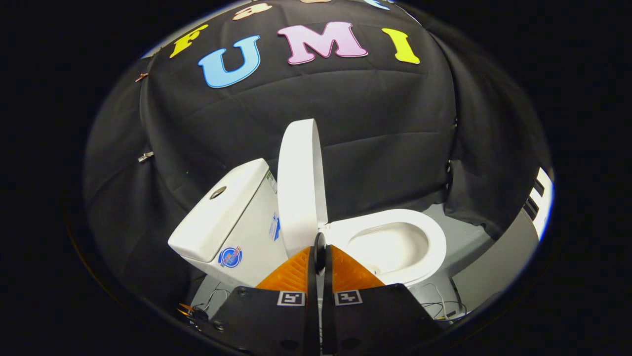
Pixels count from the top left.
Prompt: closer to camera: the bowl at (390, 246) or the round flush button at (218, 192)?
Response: the round flush button

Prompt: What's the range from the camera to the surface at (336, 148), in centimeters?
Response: 70.4 cm

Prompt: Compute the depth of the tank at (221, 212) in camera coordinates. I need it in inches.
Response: 9.4 in

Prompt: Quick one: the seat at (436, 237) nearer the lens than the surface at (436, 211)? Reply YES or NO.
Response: YES

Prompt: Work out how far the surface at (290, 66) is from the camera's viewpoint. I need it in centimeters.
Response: 49.0 cm

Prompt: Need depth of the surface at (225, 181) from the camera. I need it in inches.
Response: 14.9 in

